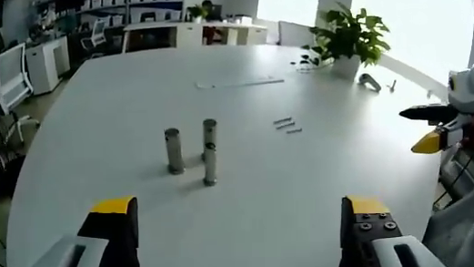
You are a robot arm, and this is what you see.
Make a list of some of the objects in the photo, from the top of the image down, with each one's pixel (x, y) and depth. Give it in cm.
green potted plant: [197, 12]; 277.2 cm
white office chair: [291, 34]; 160.7 cm
white desk: [182, 34]; 251.8 cm
green potted plant: [347, 38]; 69.8 cm
metal cylinder: [209, 125]; 25.2 cm
metal cylinder: [172, 137]; 22.3 cm
metal cylinder: [210, 155]; 22.6 cm

